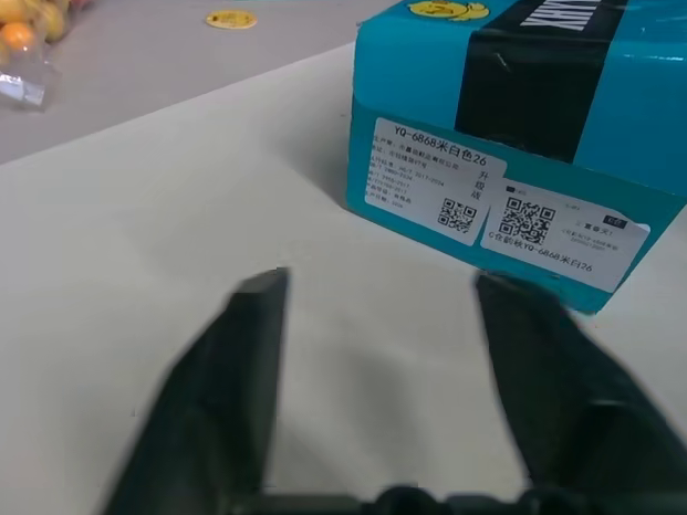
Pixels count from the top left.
Length of the straight line joining pixel 364,133 and pixel 277,280? I need it in meters. Return JSON. -> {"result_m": 0.116}
Length of the straight line joining pixel 406,21 and pixel 465,66? I need it in meters. Return JSON. -> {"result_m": 0.029}
Length of the straight line joining pixel 367,85 and pixel 573,226? I need it in meters. Return JSON. -> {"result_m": 0.098}
I need to know: is pixel 83,145 over 0.15 metres from the camera? Return JSON. -> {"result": true}
Is pixel 364,133 nearer the camera than pixel 406,21 is? Return JSON. -> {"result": false}
Which one is less deep in the scene, pixel 465,66 or pixel 277,280? Return JSON. -> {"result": "pixel 277,280"}
please estimate depth for pixel 573,226
I need it in meters. Return JSON. -> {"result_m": 0.168}
